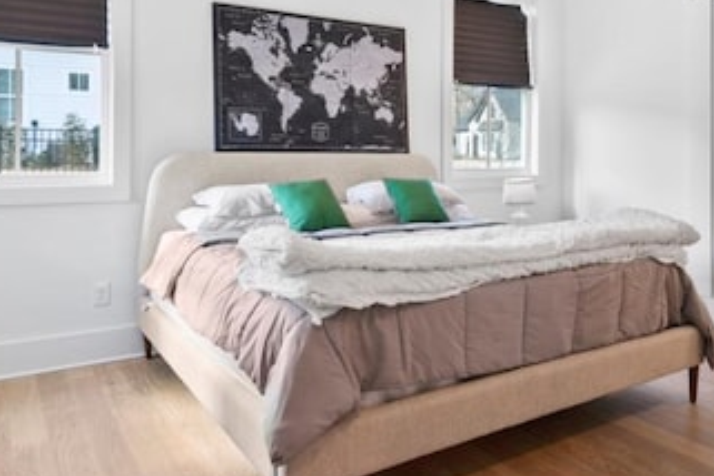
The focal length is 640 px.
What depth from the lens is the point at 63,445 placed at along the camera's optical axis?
275cm

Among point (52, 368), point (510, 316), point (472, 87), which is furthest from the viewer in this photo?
point (472, 87)

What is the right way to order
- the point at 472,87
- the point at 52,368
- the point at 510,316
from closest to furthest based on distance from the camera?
the point at 510,316
the point at 52,368
the point at 472,87

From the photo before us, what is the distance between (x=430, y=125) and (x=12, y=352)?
2.83 meters

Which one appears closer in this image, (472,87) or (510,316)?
(510,316)

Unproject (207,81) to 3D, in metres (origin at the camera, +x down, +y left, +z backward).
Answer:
(-0.94, 0.86, -3.82)

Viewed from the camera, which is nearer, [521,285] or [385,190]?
[521,285]

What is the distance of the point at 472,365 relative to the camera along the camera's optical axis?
222 centimetres

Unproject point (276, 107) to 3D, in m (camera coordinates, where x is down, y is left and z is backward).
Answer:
(-0.82, 0.48, -3.98)

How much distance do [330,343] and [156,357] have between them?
2.13m

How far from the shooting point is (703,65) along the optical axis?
395 cm

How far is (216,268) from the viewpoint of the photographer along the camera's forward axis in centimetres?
266

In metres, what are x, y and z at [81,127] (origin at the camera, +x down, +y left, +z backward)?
(-0.62, 1.48, -3.66)

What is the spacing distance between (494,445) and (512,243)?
0.83 meters

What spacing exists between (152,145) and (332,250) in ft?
6.97

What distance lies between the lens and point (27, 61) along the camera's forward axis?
11.5 feet

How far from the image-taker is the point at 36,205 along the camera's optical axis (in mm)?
3510

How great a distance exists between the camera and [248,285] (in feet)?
7.54

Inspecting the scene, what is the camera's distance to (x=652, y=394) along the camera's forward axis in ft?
9.85

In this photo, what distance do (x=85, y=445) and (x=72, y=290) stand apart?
1.14 m

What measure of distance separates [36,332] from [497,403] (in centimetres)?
249

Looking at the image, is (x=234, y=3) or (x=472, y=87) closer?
(x=234, y=3)

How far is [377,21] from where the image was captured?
169 inches
